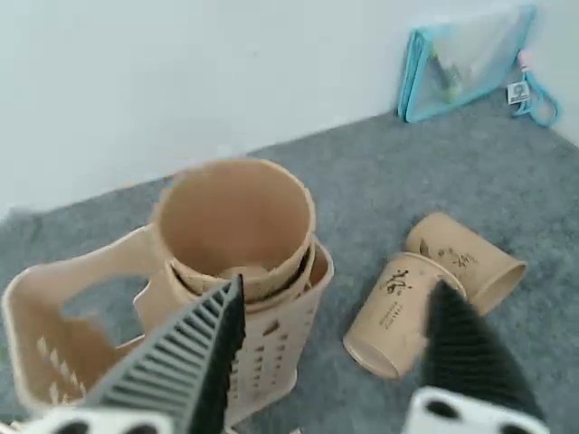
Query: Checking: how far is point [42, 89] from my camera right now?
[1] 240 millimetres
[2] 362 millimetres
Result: 2
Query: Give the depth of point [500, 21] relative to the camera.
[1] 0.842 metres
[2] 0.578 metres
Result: 2
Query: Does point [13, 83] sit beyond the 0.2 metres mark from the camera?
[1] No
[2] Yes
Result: 2
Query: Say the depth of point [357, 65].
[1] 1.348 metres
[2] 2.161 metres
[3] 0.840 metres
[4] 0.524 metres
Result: 4
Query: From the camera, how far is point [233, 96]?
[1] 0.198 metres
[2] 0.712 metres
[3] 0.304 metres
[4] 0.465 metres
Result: 4
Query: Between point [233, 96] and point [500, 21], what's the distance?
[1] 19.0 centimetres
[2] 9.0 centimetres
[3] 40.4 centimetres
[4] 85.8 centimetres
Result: 3
